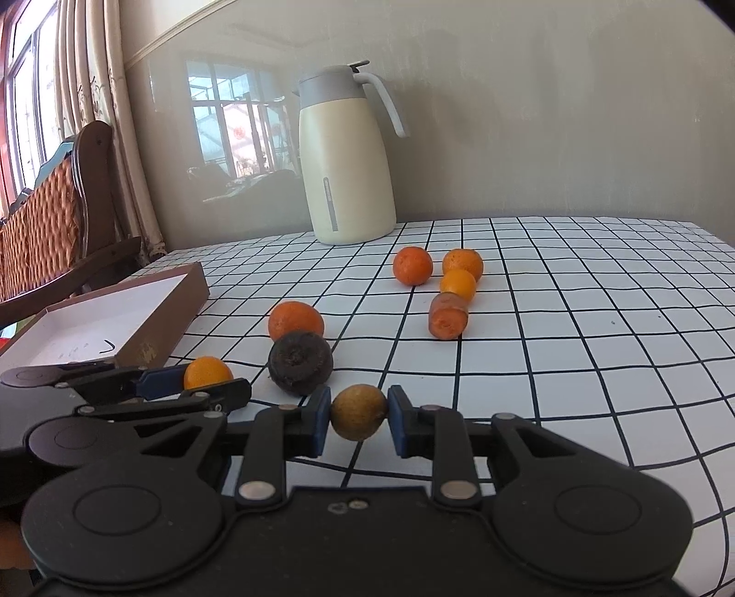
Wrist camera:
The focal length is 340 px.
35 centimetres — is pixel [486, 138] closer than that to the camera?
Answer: nope
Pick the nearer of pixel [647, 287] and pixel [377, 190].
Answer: Of pixel [647, 287] and pixel [377, 190], the lower depth value goes to pixel [647, 287].
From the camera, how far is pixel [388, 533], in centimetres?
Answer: The camera is separated from pixel [388, 533] by 4.7 centimetres.
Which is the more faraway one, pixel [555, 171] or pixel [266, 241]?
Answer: Of the pair pixel [555, 171] and pixel [266, 241], the one farther out is pixel [266, 241].
